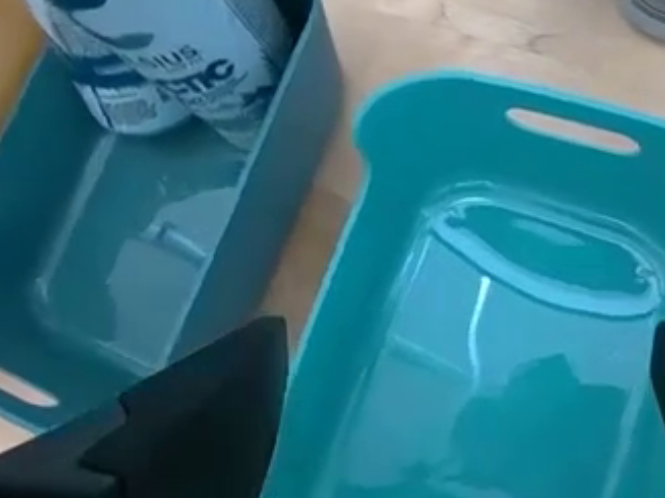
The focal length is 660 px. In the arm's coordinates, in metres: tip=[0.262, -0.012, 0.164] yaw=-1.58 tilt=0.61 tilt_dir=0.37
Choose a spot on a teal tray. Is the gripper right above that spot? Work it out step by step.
Teal tray: pixel (541, 344)
Where the gripper would land: (540, 353)
Error right in the image ≈ 0.001 m
Error up in the image ≈ 0.004 m
Image right, in the arm's axes = (cos(yaw), sin(yaw)) = (cos(-1.58), sin(-1.58)) = (-0.009, -1.000)
Image up, in the arm's axes = (-sin(yaw), cos(yaw)) = (1.000, -0.009)
Move = error right × image right + error up × image up = 0.001 × (-0.009, -1.000) + 0.004 × (1.000, -0.009) = (0.004, -0.001) m
Target = tip + move = (0.262, -0.012) + (0.004, -0.001) = (0.266, -0.013) m
Distance to move = √(0.004² + (-0.001)²) = 0.004 m
Lined up (within 0.02 m)? 0.004 < 0.02, so yes
